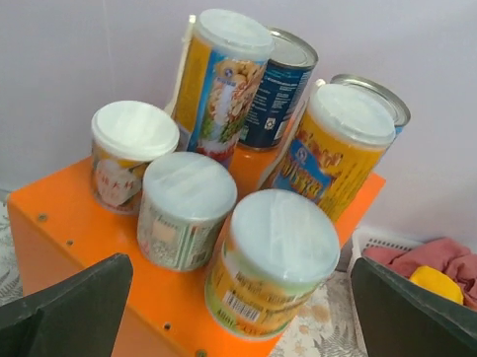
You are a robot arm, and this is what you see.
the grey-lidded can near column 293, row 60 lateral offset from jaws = right by 5.2 cm
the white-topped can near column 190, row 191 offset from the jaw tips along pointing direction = 10.6 cm
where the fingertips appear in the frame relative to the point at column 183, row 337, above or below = above
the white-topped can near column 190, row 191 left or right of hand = left
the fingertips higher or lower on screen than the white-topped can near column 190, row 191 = lower
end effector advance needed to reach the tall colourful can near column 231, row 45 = 20.0 cm
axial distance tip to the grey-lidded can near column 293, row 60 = 28.2 cm
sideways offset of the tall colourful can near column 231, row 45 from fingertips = left by 0.7 cm
